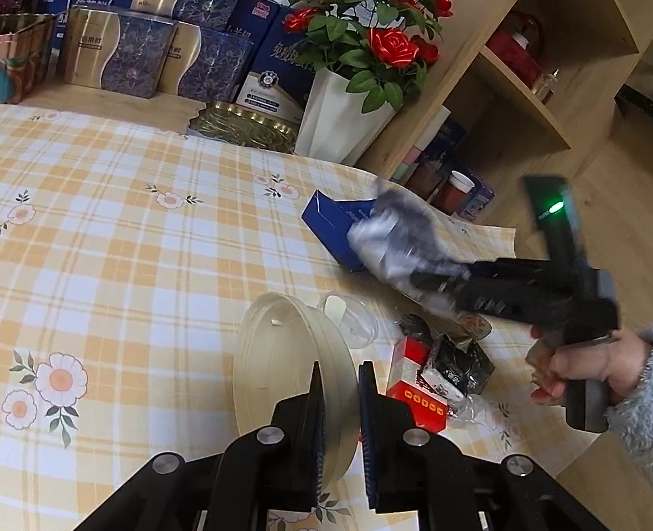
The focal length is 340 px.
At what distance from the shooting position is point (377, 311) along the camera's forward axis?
0.376 meters

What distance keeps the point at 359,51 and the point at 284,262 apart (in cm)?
35.8

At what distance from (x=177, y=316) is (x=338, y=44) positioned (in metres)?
0.475

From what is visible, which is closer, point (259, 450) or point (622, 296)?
point (259, 450)

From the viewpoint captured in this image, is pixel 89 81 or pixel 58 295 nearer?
pixel 58 295

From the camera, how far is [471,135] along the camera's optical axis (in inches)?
38.32

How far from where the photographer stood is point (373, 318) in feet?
1.191

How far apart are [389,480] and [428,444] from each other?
0.013 m

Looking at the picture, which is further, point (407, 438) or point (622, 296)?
point (622, 296)

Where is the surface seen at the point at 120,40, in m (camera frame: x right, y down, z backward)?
(-0.394, -0.432, -0.452)

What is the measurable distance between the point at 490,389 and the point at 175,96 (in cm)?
78.5

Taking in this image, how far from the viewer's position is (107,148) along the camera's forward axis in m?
0.347

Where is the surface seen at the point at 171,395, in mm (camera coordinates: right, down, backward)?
(-106, 86, -202)

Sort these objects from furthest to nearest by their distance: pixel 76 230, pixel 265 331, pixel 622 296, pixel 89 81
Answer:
1. pixel 622 296
2. pixel 89 81
3. pixel 76 230
4. pixel 265 331

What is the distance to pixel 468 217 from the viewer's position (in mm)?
910

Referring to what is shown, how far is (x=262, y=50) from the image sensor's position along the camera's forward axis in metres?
0.640

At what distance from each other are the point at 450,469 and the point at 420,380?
248mm

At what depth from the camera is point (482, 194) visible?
0.863 metres

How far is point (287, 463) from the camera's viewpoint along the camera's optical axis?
6.8cm

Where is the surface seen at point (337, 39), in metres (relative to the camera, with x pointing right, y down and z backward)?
(0.014, -0.355, -0.448)

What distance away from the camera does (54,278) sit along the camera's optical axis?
0.208m

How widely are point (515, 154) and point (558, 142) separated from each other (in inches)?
5.59

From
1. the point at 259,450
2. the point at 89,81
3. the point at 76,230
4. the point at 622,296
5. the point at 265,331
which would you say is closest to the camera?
the point at 259,450
